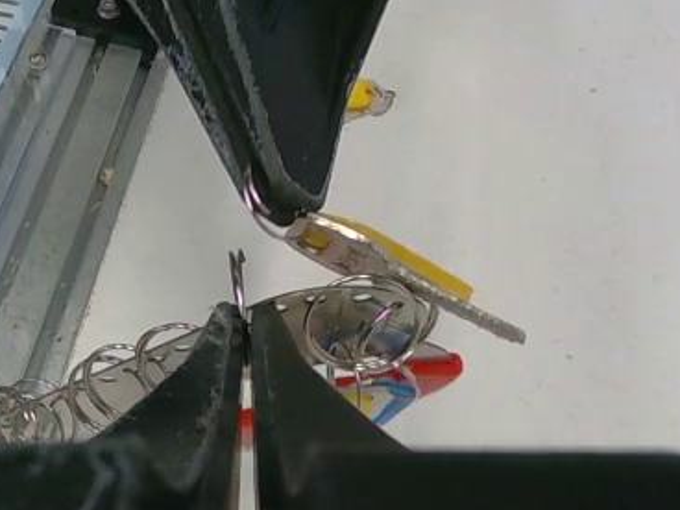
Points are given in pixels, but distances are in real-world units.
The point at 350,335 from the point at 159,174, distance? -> 0.266m
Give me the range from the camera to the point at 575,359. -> 0.401m
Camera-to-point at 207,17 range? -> 0.135m
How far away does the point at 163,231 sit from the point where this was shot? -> 0.379m
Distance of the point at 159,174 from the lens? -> 0.394m
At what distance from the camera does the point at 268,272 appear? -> 0.382m
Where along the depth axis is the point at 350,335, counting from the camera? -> 0.157m
